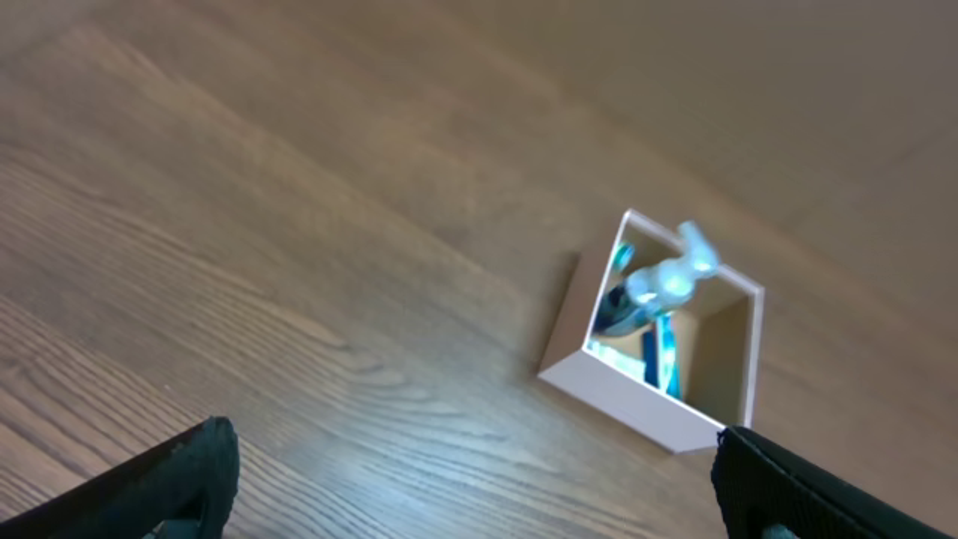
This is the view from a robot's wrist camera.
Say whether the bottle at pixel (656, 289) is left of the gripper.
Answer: no
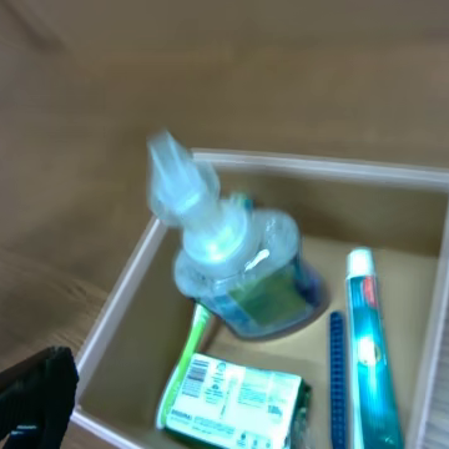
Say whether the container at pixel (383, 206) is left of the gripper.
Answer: no
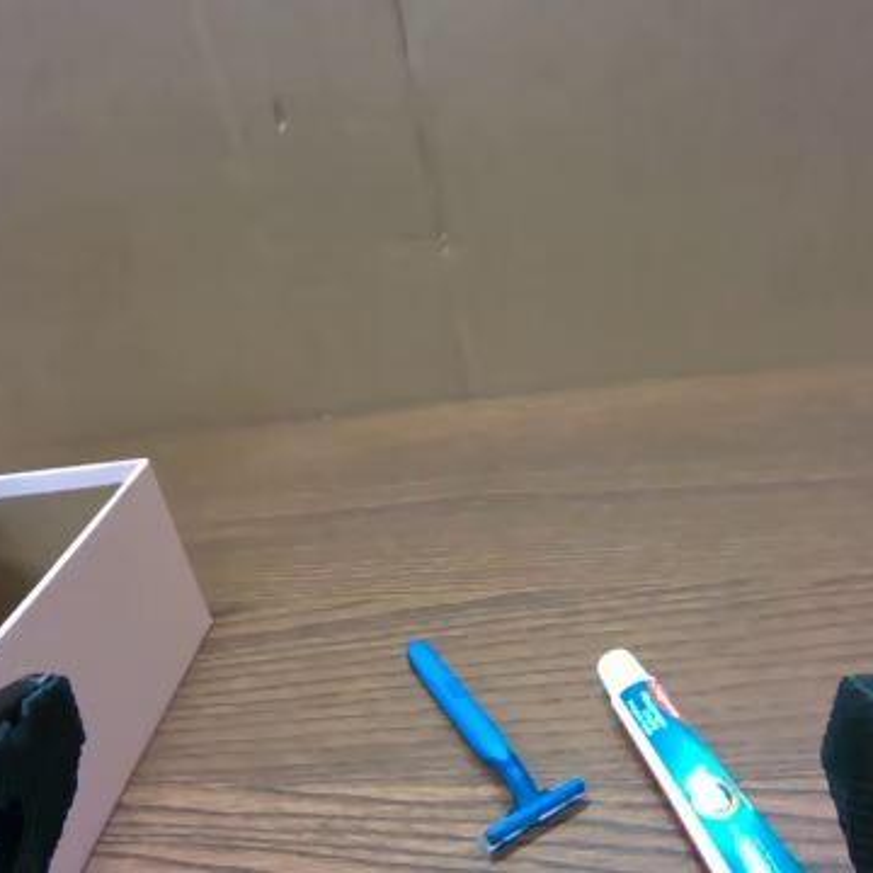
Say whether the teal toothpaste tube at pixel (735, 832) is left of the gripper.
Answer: no
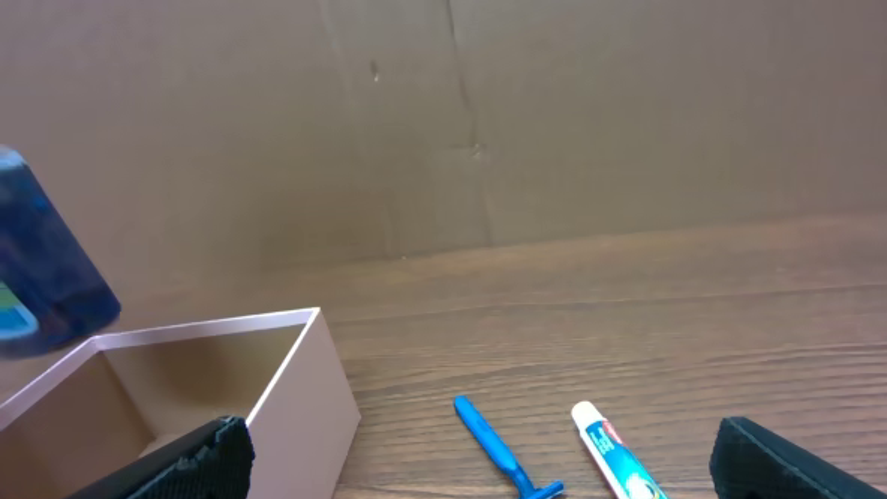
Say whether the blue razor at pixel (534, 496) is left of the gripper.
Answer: no
